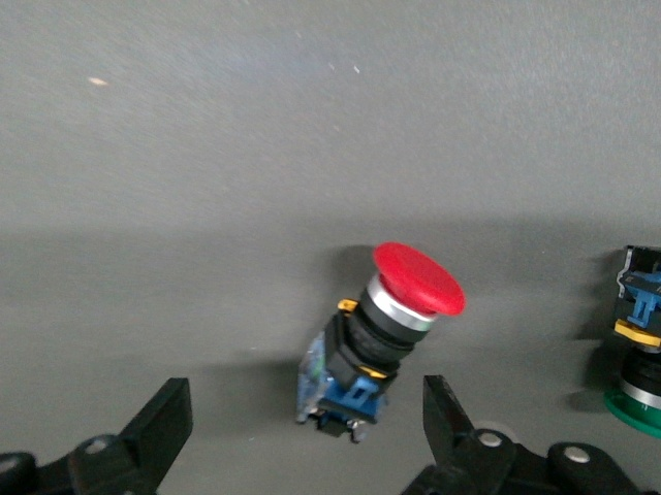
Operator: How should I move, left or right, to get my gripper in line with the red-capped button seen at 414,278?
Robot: From what I can see, right.
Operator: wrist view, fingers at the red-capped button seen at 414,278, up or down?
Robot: Looks like up.
